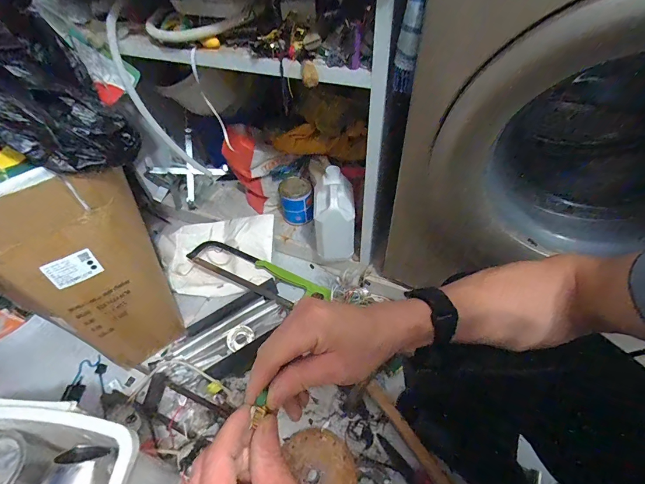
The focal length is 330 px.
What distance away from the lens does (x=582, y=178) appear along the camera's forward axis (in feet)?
1.836

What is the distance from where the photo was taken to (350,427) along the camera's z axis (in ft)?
2.447

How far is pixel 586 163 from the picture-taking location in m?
0.537

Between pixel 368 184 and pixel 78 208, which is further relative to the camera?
pixel 368 184

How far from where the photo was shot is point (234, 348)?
84.1 cm

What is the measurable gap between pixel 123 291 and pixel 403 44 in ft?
2.340

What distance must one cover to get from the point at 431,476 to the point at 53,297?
0.828 meters

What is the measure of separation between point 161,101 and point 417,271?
0.874 metres

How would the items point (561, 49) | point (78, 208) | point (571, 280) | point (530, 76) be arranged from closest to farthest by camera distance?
1. point (571, 280)
2. point (561, 49)
3. point (530, 76)
4. point (78, 208)

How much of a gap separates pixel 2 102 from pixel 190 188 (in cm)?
66.1

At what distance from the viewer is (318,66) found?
0.592 metres

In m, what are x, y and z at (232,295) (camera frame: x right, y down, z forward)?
(-0.265, 0.159, 0.971)

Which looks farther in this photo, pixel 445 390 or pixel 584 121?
pixel 445 390

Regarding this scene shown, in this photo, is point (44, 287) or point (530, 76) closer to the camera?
point (530, 76)

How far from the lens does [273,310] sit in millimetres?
892

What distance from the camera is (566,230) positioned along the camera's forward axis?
0.626m

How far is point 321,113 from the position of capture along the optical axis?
902 mm

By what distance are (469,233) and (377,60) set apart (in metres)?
0.381

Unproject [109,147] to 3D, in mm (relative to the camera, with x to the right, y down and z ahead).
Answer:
(-381, -169, 591)

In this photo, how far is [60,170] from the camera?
523mm

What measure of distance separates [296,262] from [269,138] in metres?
0.394

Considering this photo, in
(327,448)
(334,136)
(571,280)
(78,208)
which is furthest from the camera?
(334,136)

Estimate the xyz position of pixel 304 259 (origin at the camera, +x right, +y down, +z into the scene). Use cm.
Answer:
(-5.6, 5.6, 104.5)
